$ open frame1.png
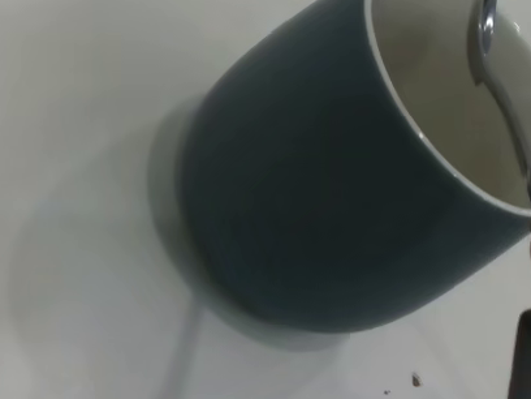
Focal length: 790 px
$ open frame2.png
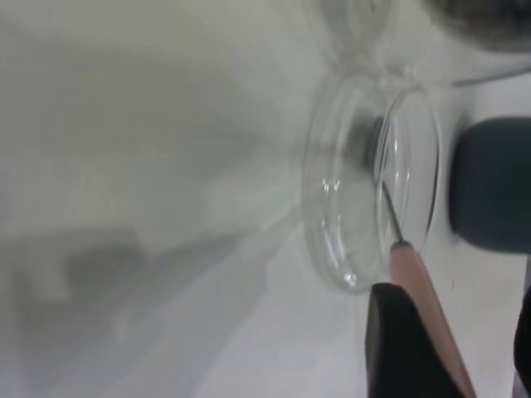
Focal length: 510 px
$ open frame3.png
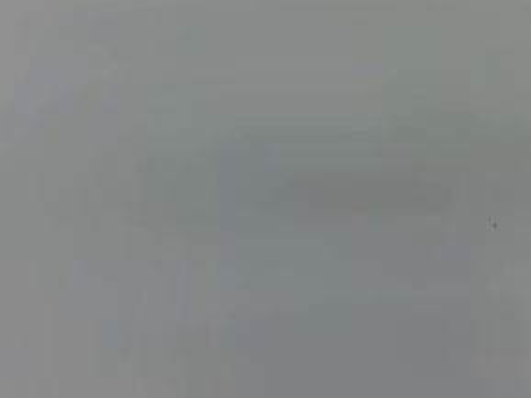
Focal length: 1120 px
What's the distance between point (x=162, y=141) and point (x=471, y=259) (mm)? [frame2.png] 366
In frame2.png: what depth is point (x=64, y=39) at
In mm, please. 106
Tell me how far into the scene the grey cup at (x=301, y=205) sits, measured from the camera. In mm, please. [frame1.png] 215
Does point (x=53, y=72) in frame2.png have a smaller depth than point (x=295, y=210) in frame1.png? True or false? True
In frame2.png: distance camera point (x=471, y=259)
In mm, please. 433
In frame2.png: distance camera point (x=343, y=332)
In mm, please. 239
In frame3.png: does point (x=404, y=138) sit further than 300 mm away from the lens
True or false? True
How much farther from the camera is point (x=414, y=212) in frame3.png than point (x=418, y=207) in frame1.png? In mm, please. 302
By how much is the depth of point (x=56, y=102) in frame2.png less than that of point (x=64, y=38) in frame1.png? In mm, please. 151
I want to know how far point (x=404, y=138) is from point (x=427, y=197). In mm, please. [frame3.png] 30
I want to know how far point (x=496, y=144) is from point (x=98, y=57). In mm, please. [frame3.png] 193
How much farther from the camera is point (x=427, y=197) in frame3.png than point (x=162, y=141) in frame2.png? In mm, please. 367
